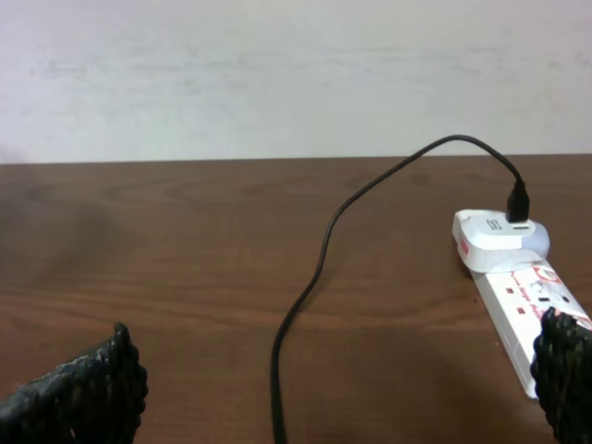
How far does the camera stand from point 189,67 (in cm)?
56.7

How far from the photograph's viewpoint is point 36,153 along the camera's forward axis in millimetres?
664

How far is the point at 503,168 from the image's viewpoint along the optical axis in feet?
1.798

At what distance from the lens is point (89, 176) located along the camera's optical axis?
617 mm

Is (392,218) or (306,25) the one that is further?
(306,25)

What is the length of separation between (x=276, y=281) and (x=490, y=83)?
16.31 inches

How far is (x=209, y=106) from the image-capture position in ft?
1.949

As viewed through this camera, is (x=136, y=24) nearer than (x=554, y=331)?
No

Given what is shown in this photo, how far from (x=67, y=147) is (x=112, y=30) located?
205mm

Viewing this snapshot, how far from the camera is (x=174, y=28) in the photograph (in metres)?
0.542

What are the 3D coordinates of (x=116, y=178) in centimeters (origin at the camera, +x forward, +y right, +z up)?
(60.6, -26.1, 6.4)

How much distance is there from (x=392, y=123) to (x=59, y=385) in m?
0.567

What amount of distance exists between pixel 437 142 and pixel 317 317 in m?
0.366

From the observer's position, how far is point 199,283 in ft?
1.262

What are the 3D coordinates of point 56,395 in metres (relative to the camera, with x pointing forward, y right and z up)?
(0.073, -0.042, -0.030)

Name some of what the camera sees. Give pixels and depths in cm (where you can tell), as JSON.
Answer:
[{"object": "white wall", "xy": [332, 74], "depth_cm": 55.3}, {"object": "socket", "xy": [529, 307], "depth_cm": 28.6}, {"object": "cable", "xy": [287, 321]}]

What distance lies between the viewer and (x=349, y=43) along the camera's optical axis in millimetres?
529

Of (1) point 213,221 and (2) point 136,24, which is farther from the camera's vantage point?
(2) point 136,24
